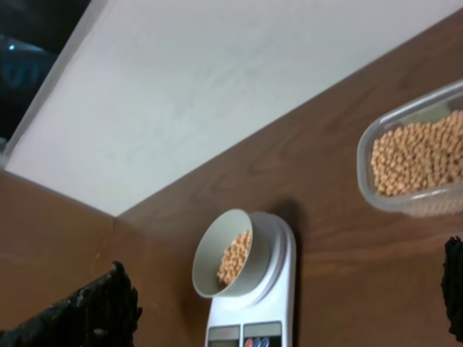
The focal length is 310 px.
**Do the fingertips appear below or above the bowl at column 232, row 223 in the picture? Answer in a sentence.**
The fingertips appear below the bowl at column 232, row 223 in the picture.

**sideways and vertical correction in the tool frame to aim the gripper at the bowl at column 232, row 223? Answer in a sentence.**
To center the bowl at column 232, row 223 on the tool axis, the gripper moves 6.7 centimeters to the left and 18.5 centimeters down.

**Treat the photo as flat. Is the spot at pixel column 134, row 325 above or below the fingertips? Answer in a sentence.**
The spot at pixel column 134, row 325 appears below the fingertips in the photo.

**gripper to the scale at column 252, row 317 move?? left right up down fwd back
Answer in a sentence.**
Move the gripper 3.4 centimeters to the left, 26.5 centimeters down and 21.5 centimeters forward.

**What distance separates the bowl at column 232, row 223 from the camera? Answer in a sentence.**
It's 45.5 centimeters away.

